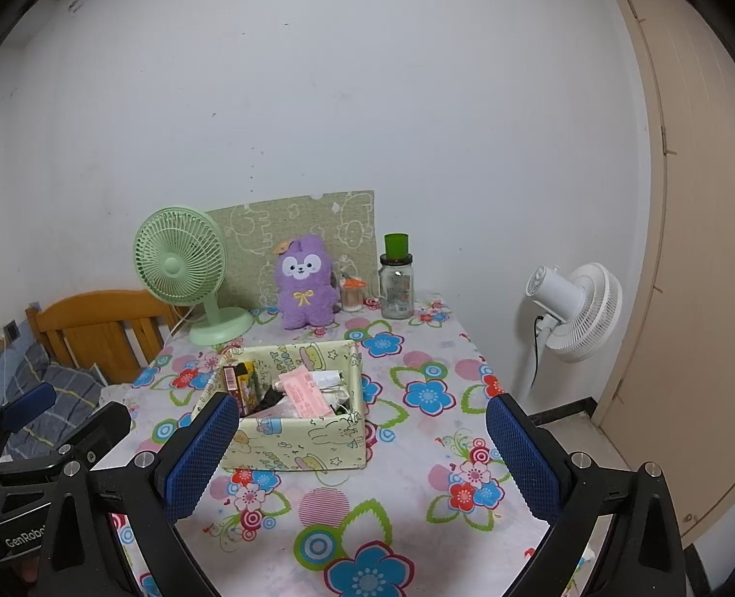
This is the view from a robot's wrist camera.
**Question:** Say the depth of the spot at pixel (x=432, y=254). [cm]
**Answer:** 76.9 cm, roughly.

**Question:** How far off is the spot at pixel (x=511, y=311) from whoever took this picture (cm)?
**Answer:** The camera is 85.5 cm from the spot at pixel (x=511, y=311).

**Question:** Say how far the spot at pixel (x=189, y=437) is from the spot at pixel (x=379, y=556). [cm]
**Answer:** Approximately 25.7 cm.

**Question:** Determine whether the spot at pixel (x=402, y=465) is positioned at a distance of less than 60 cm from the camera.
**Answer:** Yep.

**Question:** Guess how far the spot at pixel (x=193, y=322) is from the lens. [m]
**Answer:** 0.670 m, roughly.

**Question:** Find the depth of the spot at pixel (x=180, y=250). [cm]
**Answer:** Roughly 48.4 cm from the viewpoint.

